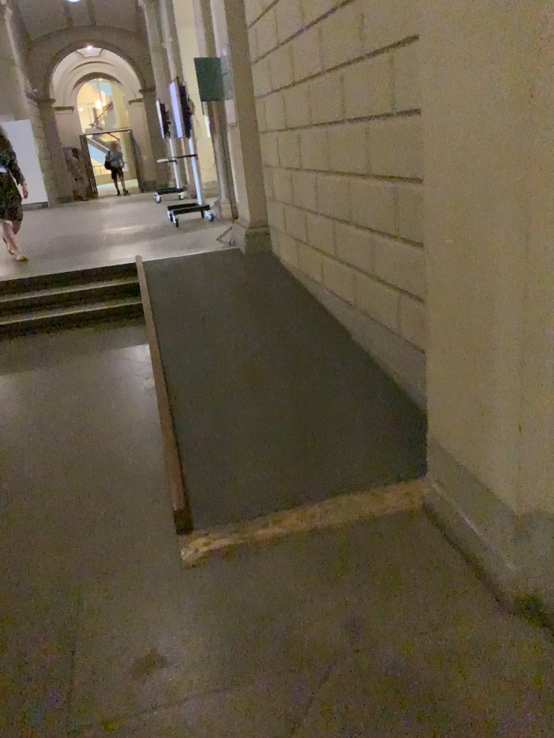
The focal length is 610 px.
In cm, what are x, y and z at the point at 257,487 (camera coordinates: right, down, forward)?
(-8, 54, 261)

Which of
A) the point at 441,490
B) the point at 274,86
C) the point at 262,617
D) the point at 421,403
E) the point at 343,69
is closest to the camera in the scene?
the point at 262,617

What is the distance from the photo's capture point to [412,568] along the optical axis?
2.08 meters

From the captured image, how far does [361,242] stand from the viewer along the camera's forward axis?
11.5 feet

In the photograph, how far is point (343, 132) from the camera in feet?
11.2

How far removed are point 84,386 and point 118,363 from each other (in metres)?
0.42

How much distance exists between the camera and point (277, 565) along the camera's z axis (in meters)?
2.17

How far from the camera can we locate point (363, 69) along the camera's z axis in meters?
2.96

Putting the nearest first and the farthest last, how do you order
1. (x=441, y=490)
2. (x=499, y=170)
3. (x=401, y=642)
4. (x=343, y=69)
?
(x=499, y=170) → (x=401, y=642) → (x=441, y=490) → (x=343, y=69)

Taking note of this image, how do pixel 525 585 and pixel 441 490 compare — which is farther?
pixel 441 490

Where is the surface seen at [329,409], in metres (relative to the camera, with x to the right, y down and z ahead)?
(0.27, 0.25, 3.13)

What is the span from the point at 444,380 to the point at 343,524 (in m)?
0.70

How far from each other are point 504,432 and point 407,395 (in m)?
1.41

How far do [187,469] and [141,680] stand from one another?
1.08m

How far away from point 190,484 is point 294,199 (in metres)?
2.75

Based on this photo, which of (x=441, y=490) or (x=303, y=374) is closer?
(x=441, y=490)

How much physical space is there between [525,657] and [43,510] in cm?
197

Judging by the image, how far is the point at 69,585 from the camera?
2180mm

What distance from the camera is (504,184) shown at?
1518 millimetres

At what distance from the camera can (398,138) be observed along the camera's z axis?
2.73 metres

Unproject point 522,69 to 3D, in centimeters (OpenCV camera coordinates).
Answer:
(56, -67, 140)

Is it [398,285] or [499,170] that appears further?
[398,285]

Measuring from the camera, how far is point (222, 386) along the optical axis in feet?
11.3
